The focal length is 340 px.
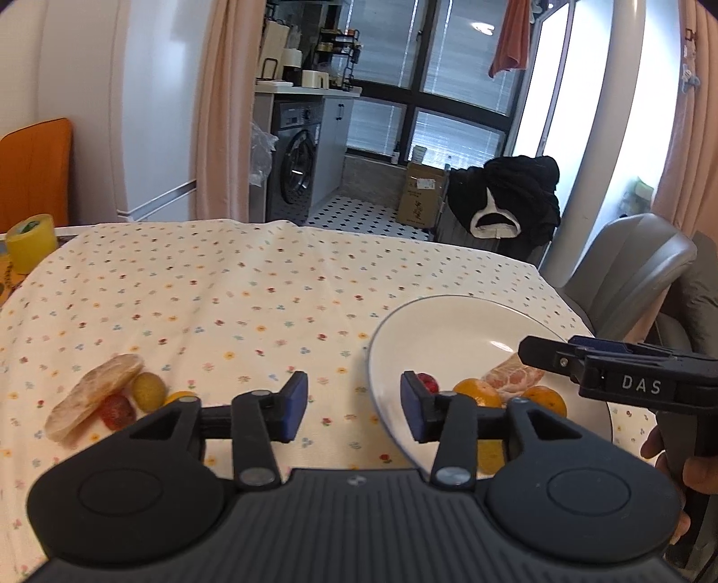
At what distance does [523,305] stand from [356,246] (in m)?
0.228

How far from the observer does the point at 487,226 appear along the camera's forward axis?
1.080 metres

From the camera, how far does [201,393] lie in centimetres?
21.2

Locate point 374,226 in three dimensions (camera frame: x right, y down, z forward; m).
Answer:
(0.123, -0.519, 2.320)

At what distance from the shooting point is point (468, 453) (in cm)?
6.7

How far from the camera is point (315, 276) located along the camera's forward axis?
35.6 centimetres

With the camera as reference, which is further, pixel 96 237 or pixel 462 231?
pixel 462 231

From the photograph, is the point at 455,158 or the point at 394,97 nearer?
the point at 394,97

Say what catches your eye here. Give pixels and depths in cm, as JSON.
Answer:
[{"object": "tablecloth", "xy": [224, 292], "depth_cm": 29.5}]

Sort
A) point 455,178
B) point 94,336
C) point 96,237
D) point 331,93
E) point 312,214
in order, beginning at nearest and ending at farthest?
point 94,336 < point 96,237 < point 455,178 < point 331,93 < point 312,214

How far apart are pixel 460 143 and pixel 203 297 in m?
2.650

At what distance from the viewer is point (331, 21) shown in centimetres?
201.9

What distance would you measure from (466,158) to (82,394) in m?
2.814

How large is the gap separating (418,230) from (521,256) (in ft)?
4.471

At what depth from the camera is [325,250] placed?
40.8 cm

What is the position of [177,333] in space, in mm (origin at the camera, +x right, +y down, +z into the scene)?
(-150, 28, 251)

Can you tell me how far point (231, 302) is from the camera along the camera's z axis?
29.1 centimetres

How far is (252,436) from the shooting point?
0.246 ft
